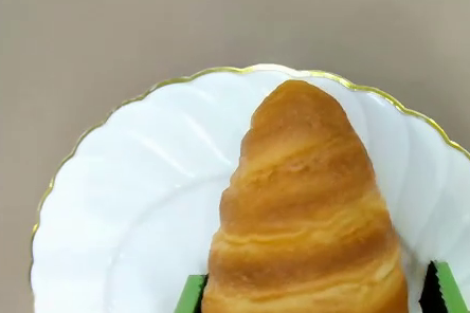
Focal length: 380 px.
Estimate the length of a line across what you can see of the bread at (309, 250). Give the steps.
Actual span ≈ 5.9 cm
Edge pixels: (213, 237), (401, 264)
Span in the image = sqrt((401 - 213)^2 + (264 - 237)^2) = 190 px
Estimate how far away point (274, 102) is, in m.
0.113
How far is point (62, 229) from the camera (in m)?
0.144
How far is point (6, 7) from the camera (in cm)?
14.9
